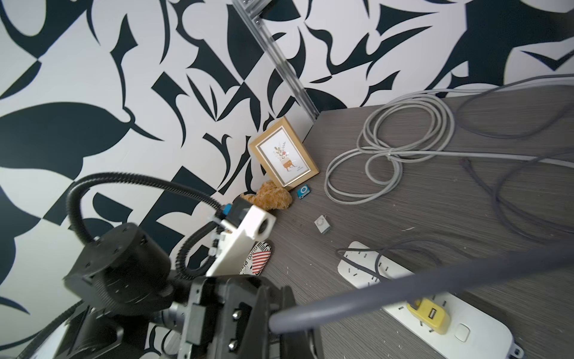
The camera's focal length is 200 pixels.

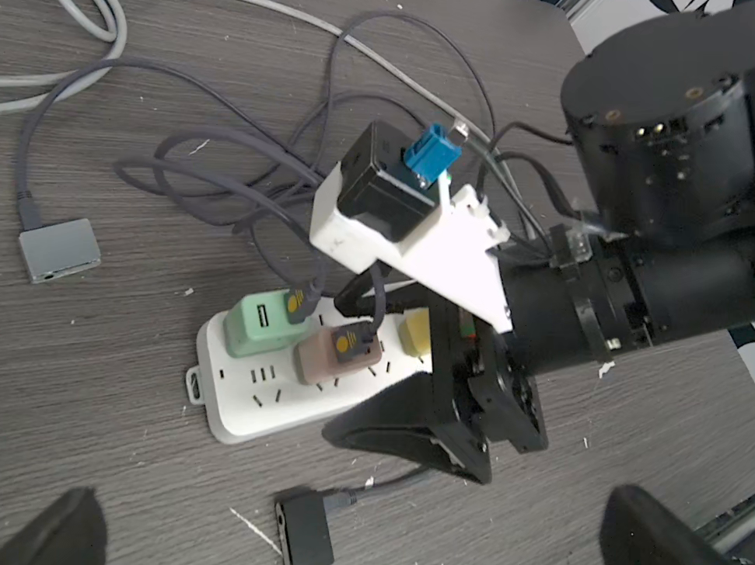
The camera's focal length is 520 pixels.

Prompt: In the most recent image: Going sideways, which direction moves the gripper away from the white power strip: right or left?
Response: right

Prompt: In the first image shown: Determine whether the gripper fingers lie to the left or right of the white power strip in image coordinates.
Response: left

